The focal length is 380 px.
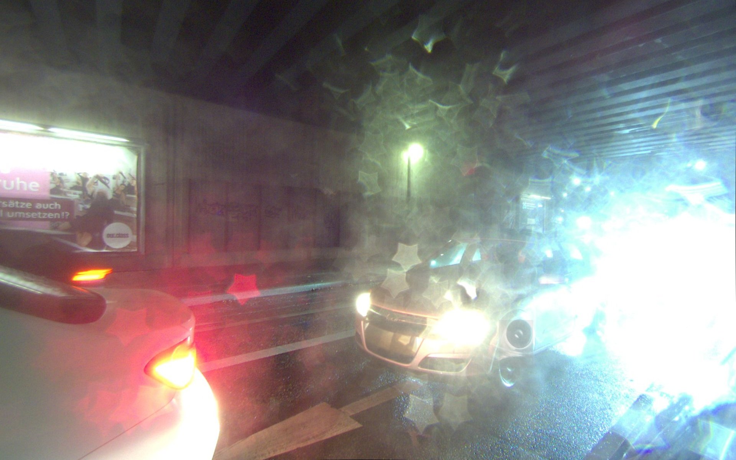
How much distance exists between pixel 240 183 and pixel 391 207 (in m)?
6.63

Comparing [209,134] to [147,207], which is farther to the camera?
[209,134]

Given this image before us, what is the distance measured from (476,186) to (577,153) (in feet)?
18.6

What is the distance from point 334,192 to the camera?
13.9 meters

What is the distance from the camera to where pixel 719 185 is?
59497mm

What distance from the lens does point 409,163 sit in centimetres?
1669

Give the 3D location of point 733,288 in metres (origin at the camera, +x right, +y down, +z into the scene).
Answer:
(9.17, 1.50, 9.44)

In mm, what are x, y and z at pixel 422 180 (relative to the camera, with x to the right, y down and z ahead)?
(2691, -1960, 17313)

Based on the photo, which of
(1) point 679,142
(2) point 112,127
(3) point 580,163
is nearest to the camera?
(2) point 112,127

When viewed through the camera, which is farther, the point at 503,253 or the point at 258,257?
the point at 258,257

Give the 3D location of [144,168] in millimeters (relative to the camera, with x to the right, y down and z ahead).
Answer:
(-5556, -1409, 9687)

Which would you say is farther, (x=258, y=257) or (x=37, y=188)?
(x=258, y=257)

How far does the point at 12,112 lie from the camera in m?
8.10

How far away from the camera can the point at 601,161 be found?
22480 mm

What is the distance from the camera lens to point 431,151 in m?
17.7

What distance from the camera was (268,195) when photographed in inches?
479

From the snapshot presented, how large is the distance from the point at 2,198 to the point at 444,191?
15563mm

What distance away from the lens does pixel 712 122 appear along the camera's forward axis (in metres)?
13.7

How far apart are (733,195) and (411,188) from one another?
188ft

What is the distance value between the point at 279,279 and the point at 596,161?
2135 cm

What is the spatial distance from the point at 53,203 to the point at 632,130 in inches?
765

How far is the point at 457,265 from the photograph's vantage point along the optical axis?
17.8ft

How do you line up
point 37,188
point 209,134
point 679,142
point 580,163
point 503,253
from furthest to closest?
point 580,163
point 679,142
point 209,134
point 37,188
point 503,253
